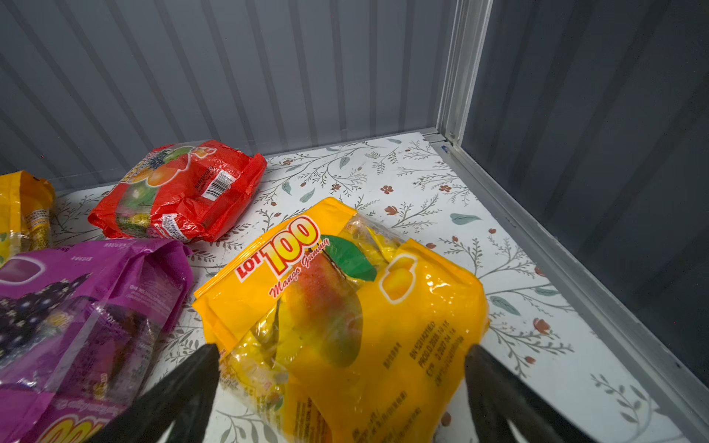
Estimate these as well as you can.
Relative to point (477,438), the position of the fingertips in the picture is higher.
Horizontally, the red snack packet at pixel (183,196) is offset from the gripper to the left.
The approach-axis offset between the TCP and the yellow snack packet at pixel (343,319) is 3.8 cm.
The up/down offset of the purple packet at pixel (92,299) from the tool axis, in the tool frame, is 3.8 cm down.
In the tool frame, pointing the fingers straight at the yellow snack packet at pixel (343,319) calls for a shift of 0.2 cm to the right and 2.3 cm down.
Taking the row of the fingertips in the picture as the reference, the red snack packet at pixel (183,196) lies above it.
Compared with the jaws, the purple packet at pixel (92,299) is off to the left.
